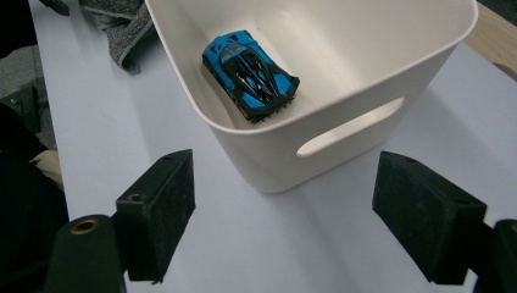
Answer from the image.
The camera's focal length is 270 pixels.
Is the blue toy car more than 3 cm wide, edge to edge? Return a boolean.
True

